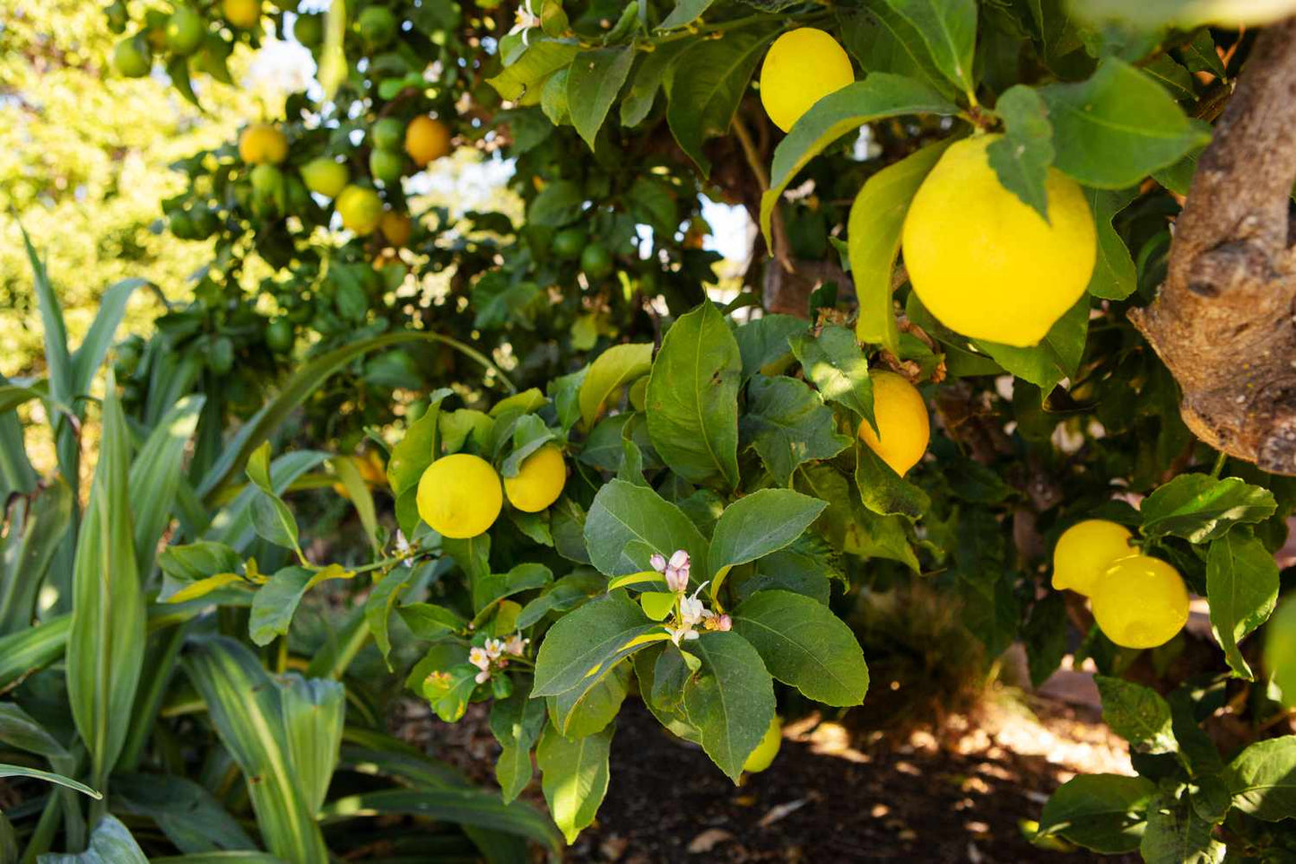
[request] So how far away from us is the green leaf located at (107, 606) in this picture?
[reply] I'd estimate 116.4 cm.
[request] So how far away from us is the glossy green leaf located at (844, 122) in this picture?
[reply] I'd estimate 49.6 cm.
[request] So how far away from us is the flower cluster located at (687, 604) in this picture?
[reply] I'd estimate 60.6 cm.
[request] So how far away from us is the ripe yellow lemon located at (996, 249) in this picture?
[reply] I'd estimate 48.8 cm.
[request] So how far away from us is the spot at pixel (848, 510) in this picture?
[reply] I'd estimate 72.6 cm.
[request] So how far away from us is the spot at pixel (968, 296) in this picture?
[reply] I'd estimate 49.9 cm.
